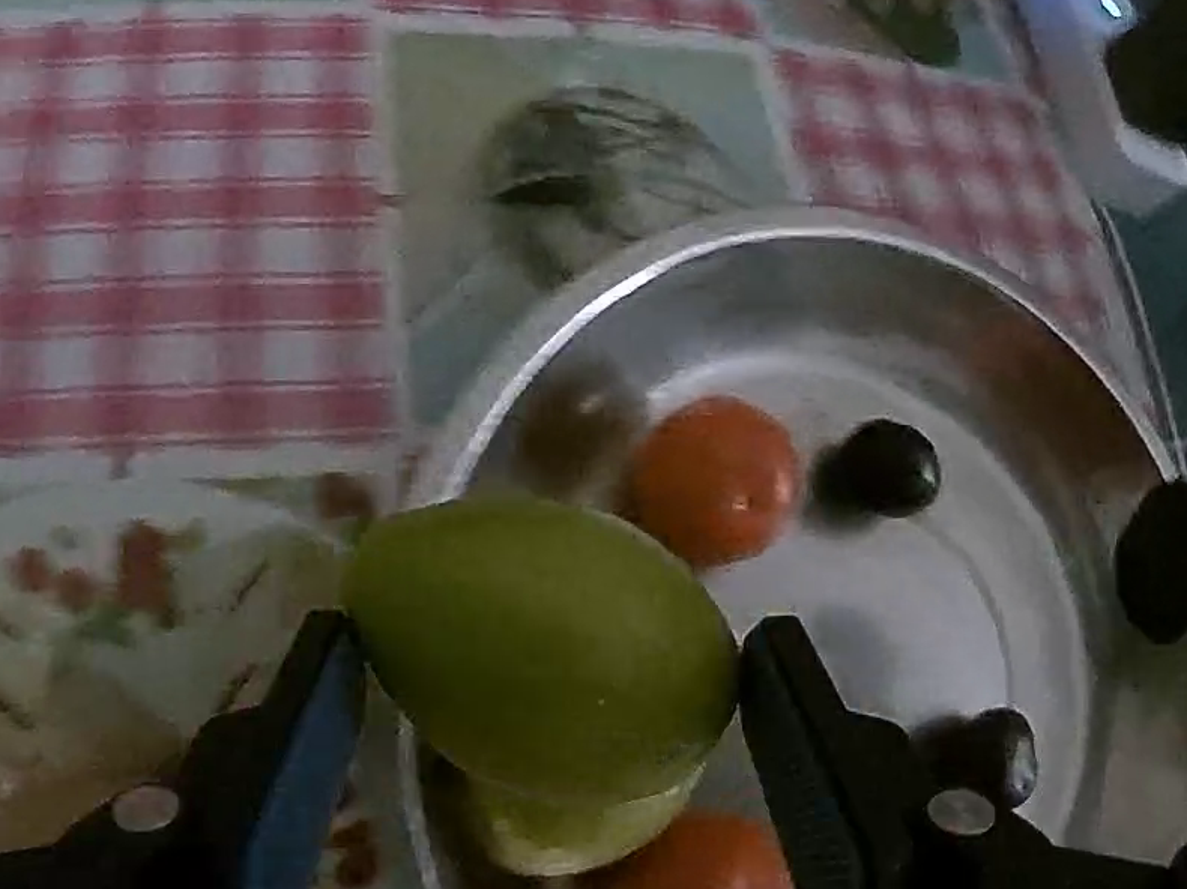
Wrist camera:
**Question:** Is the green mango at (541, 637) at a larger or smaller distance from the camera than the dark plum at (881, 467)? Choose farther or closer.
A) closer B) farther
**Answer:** A) closer

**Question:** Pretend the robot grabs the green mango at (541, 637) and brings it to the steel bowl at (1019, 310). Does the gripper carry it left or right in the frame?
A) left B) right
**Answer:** B) right

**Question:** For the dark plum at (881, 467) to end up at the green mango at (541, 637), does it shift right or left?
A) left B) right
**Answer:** A) left

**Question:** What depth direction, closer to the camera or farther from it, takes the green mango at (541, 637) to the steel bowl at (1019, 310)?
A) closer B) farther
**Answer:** B) farther

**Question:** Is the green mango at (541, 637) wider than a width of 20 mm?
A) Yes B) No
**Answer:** A) Yes

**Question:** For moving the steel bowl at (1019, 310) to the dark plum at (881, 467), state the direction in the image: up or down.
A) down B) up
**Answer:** A) down

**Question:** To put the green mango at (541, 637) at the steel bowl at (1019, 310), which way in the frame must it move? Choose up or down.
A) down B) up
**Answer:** B) up

